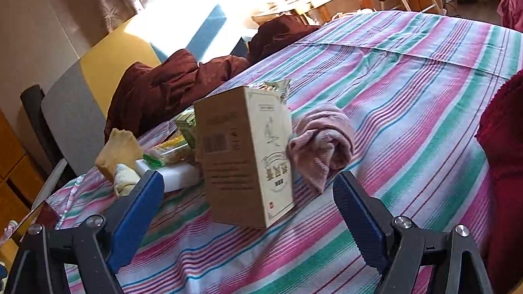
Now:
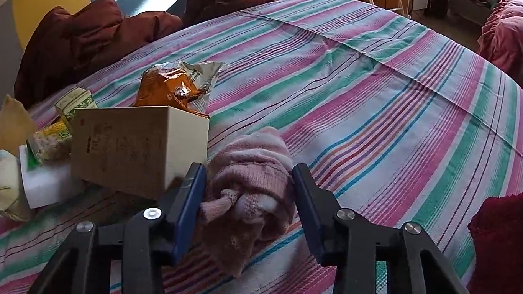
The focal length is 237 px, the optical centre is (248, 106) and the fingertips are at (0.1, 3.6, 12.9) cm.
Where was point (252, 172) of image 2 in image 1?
[322, 120]
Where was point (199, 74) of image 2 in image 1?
[276, 88]
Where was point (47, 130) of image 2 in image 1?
[163, 145]
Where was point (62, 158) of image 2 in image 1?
[179, 162]
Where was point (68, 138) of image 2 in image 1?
[184, 146]
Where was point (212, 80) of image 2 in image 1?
[286, 90]
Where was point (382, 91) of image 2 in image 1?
[405, 72]
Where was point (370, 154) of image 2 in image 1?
[399, 111]
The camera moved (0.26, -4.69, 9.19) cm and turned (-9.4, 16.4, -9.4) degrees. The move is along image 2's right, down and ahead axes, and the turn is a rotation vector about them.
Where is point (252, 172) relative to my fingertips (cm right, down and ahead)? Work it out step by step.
In image 1: (322, 120)
Lens distortion: small
Corrected for the turn = (322, 120) rotated by (9.4, -16.4, 9.4) degrees = (252, 87)
Disparity in y = 87 - 172 = -85 px
Pixels from centre = 87 - 106 = -19 px
Depth = (focal length · move down - pixels from centre · move ahead) / disparity = (237 · (-4.69) - (-19) · 9.19) / (-85) = (-1111.53 - (-174.61)) / (-85) = -936.92 / (-85) = 11.0 cm
Right of the camera = (x - centre x) · depth / focal length = (252 - 248) · 11.0 / 237 = 0.2 cm
Down from the camera = (y - centre y) · depth / focal length = (172 - 106) · 11.0 / 237 = 3.1 cm
Offset = (right, down, depth) - fingertips = (0.2, 3.1, 11.0) - (0.1, 3.6, 12.9) = (0.1, -0.5, -1.9) cm
If I closed now, would that point be between the fingertips? yes
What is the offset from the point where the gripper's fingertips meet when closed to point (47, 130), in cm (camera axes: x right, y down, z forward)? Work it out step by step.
In image 1: (163, 145)
Lens distortion: too large to triangulate
Estimated depth ≈ 17.8 cm
Right of the camera ≈ -20.8 cm
Down from the camera ≈ 2.5 cm
Offset = (right, down, depth) - fingertips = (-20.8, 2.5, 17.8) - (0.1, 3.6, 12.9) = (-20.9, -1.1, 4.9) cm
If I closed now, would that point be between the fingertips? no
